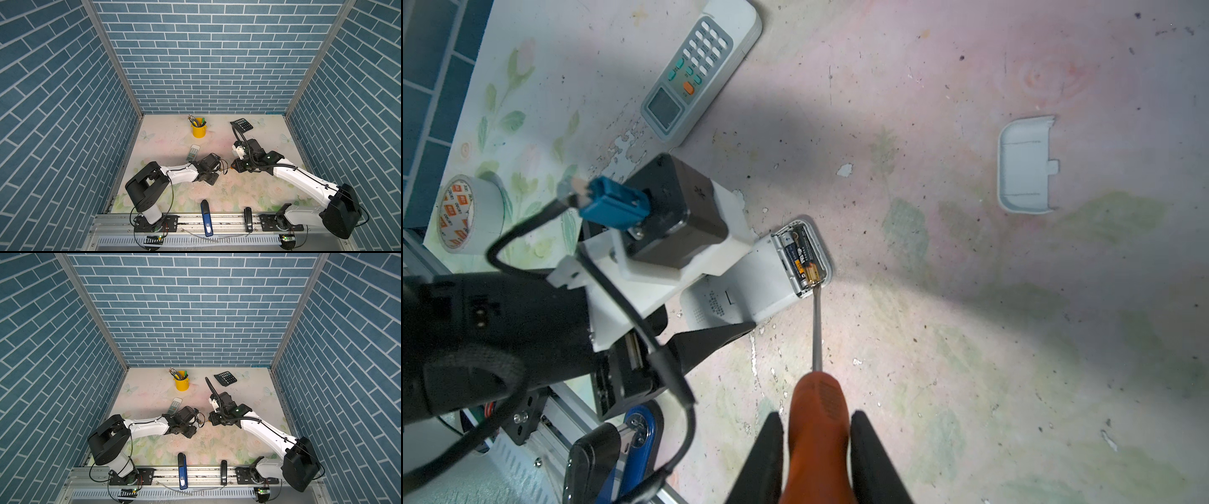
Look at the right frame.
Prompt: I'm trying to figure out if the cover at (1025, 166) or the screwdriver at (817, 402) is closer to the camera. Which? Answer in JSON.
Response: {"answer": "screwdriver"}

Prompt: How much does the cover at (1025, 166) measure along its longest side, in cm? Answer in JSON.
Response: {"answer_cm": 5.7}

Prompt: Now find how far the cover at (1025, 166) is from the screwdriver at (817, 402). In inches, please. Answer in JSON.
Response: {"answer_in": 7.6}

